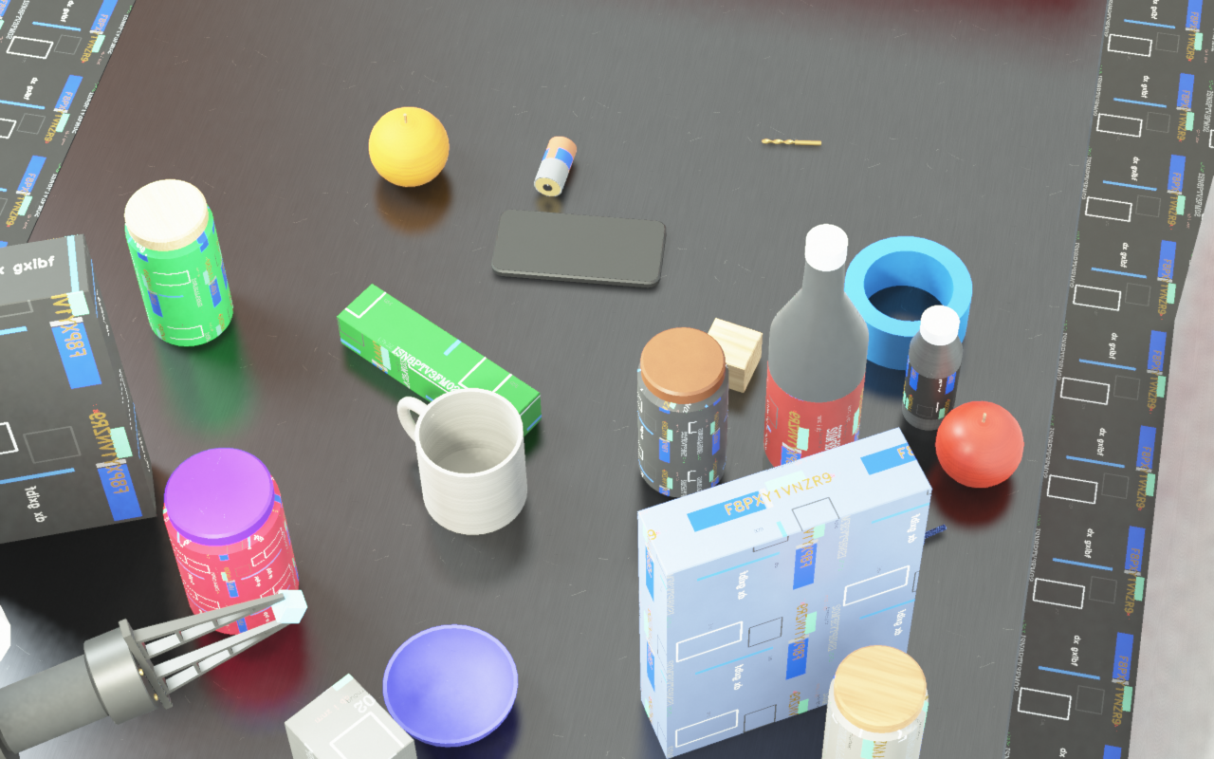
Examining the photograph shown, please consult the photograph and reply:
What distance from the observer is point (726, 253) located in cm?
222.7

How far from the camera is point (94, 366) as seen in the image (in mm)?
1904

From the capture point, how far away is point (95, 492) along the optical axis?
6.670 ft

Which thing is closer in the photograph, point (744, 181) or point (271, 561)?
point (271, 561)

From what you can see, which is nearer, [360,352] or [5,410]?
[5,410]

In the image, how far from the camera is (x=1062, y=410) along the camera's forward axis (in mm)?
3234

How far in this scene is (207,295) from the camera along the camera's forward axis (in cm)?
213.1

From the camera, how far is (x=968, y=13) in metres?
2.392

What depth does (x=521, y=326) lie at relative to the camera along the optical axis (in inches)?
86.00

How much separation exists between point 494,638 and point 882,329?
427 millimetres

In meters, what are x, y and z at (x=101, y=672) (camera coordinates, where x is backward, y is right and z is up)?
(-1.786, -0.357, -0.206)

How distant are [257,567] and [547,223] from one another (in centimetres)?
46.7

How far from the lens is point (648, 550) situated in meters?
1.758

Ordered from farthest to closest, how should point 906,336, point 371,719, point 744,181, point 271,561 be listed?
point 744,181 → point 906,336 → point 271,561 → point 371,719

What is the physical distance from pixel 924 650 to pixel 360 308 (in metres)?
0.557

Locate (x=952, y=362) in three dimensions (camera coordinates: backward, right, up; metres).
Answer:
(-2.044, 0.279, 0.013)

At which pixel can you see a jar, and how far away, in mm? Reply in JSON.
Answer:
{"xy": [875, 706], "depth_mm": 1808}

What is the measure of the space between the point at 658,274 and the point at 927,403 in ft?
0.898
